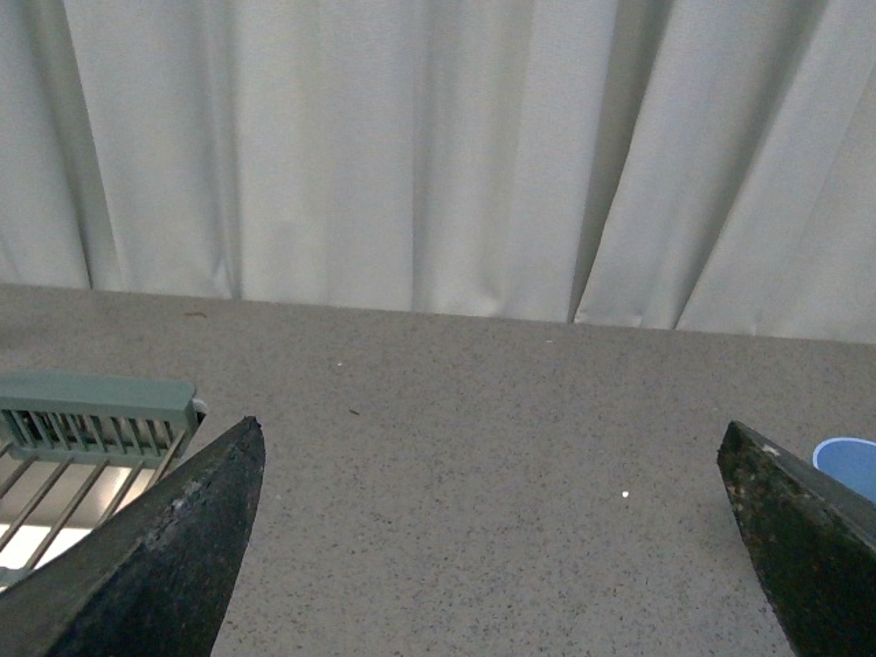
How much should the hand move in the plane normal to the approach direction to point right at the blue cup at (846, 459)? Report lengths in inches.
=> right: 10.3 and down: 7.1
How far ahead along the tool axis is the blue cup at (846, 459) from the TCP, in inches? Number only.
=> 7.5
